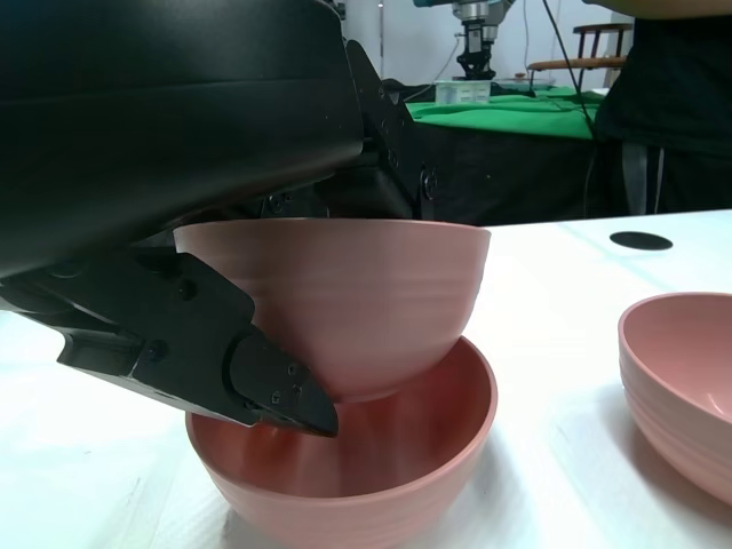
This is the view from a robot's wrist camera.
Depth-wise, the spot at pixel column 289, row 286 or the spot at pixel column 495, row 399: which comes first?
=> spot at pixel column 289, row 286
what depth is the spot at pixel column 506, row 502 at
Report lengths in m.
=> 0.192
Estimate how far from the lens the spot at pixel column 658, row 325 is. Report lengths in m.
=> 0.240
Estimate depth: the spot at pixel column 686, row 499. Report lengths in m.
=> 0.191
